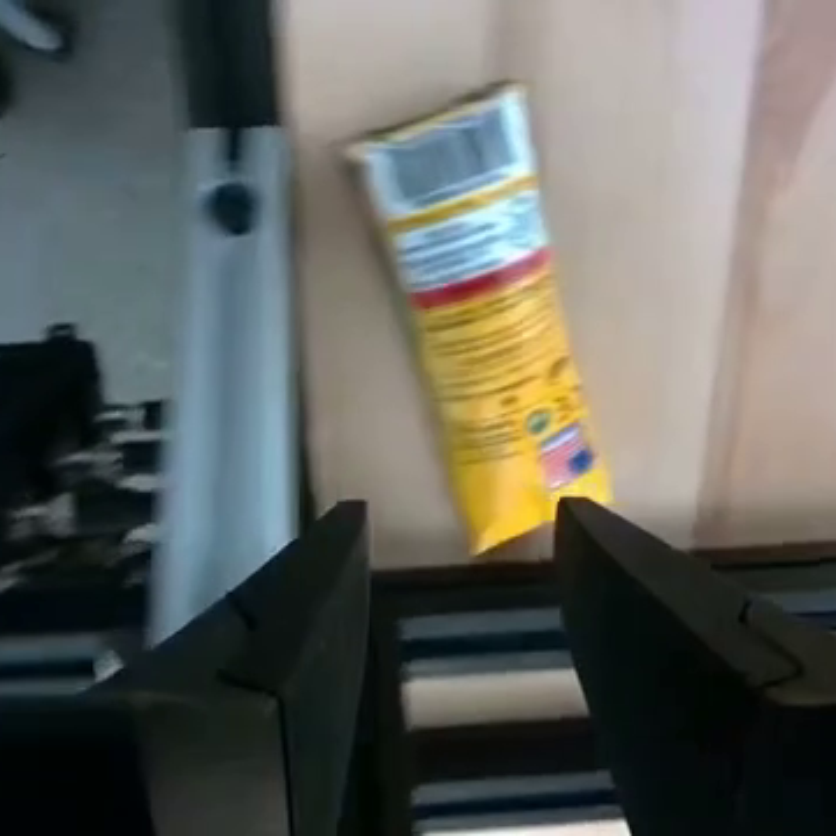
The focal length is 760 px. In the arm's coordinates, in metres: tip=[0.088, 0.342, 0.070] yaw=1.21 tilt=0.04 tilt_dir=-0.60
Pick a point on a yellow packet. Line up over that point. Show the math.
Yellow packet: at (467, 314)
Going straight down, the gripper lands at: (462, 392)
Error right in the picture ≈ 0.001 m
Error up in the picture ≈ 0.018 m
Picture right, in the arm's axes = (cos(yaw), sin(yaw)) = (cos(1.21), sin(1.21)) = (0.353, 0.936)
Picture up, in the arm's axes = (-sin(yaw), cos(yaw)) = (-0.936, 0.353)
Move = error right × picture right + error up × picture up = 0.001 × (0.353, 0.936) + 0.018 × (-0.936, 0.353) = (-0.016, 0.007) m
New position = tip + move = (0.088, 0.342) + (-0.016, 0.007) = (0.072, 0.349) m
Length of the move = √((-0.016)² + 0.007²) = 0.017 m
Already lined up (within 0.02 m)? 0.017 < 0.02, so yes
